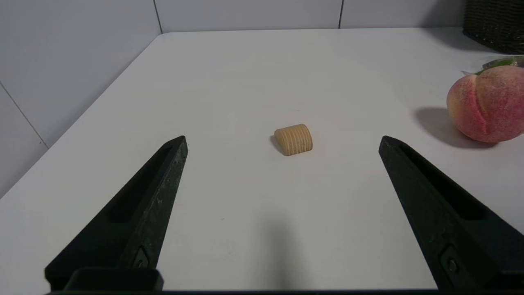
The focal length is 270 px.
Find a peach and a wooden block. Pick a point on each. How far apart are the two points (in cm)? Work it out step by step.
Peach: pixel (487, 105), depth ~ 26.7 cm
Wooden block: pixel (293, 139), depth ~ 29.0 cm
Offset across the image ~ 19.9 cm
Depth offset = 29.0 - 26.7 = 2.3 cm
Distance = sqrt(offset across the image**2 + depth offset**2) = sqrt(19.9**2 + 2.3**2) = 20.0 cm
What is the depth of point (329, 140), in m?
0.315
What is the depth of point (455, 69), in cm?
44.1
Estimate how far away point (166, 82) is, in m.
0.433
